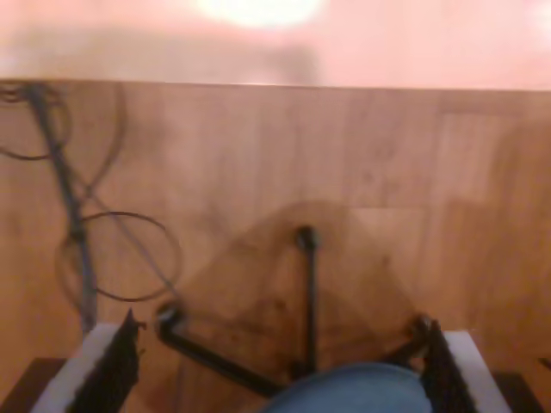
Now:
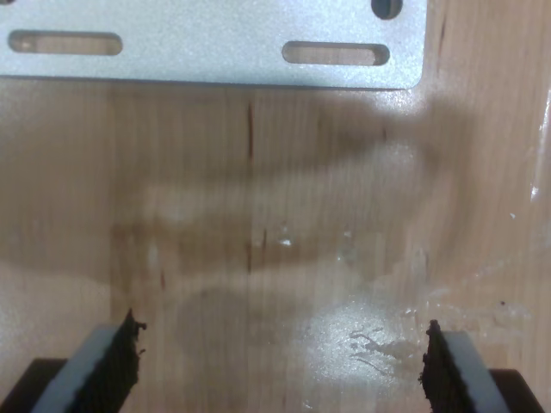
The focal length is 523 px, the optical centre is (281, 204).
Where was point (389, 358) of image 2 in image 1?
out of view
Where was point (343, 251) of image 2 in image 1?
out of view
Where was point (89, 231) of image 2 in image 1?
out of view
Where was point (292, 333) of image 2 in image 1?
out of view
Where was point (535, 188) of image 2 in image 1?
out of view
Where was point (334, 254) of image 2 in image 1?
out of view
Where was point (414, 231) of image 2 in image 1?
out of view
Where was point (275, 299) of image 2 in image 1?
out of view
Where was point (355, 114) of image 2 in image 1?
out of view
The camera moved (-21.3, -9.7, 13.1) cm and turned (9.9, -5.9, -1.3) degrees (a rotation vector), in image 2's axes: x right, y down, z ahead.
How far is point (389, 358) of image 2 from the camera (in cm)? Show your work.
In image 1: out of view, so can't triangulate
Depth: about 16.9 cm
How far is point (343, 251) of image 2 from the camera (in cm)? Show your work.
In image 1: out of view, so can't triangulate
Depth: about 16.0 cm
